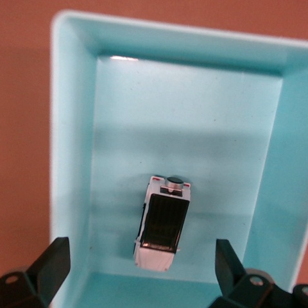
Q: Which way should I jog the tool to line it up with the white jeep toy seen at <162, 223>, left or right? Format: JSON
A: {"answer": "right"}
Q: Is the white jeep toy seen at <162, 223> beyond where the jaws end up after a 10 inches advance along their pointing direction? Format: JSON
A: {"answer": false}
